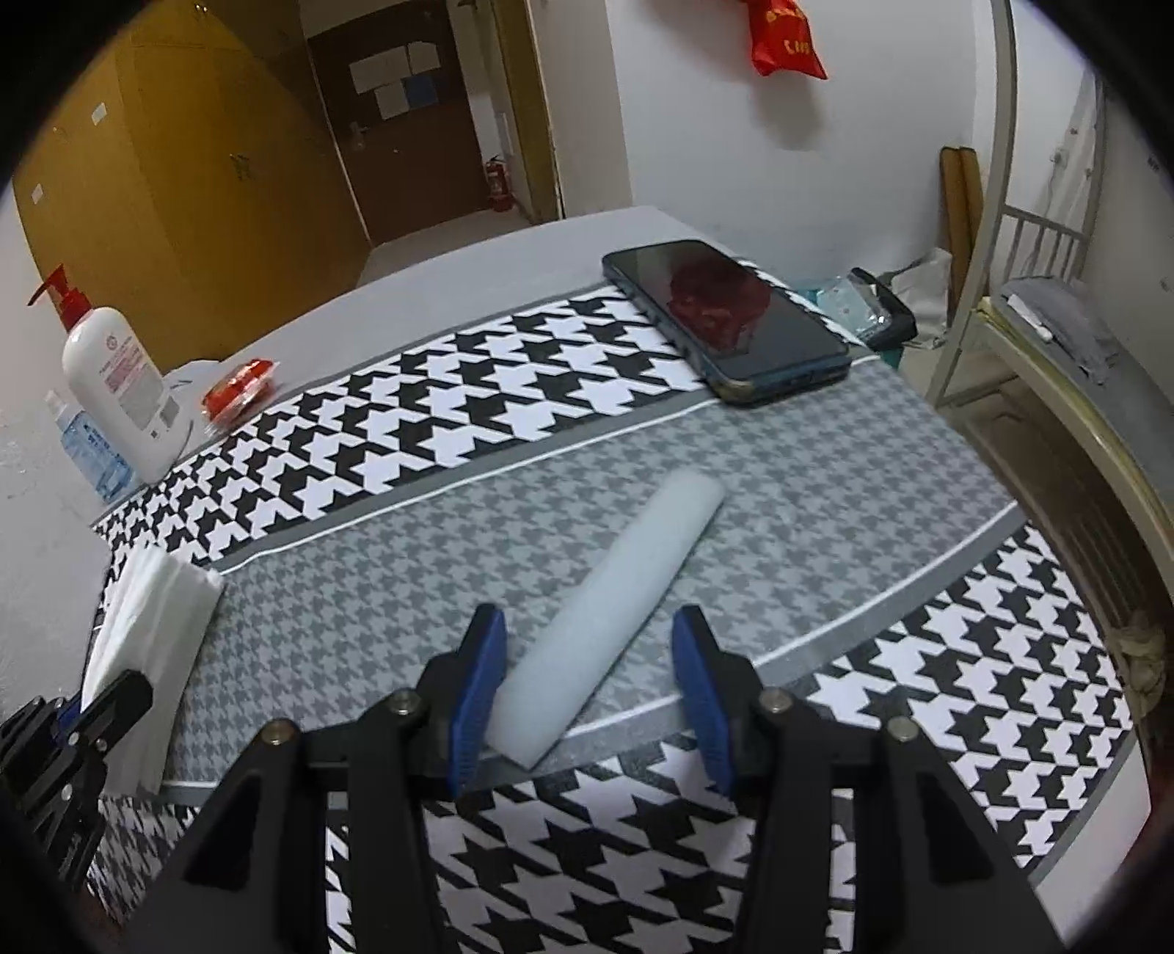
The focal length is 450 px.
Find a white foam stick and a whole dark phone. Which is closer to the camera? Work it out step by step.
White foam stick: at (556, 677), depth ~ 11.6 cm
Whole dark phone: at (743, 336), depth ~ 19.4 cm
Compare the depths: 11.6 < 19.4
Answer: white foam stick
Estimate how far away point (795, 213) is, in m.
1.089
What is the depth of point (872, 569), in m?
0.129
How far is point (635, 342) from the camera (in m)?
0.221
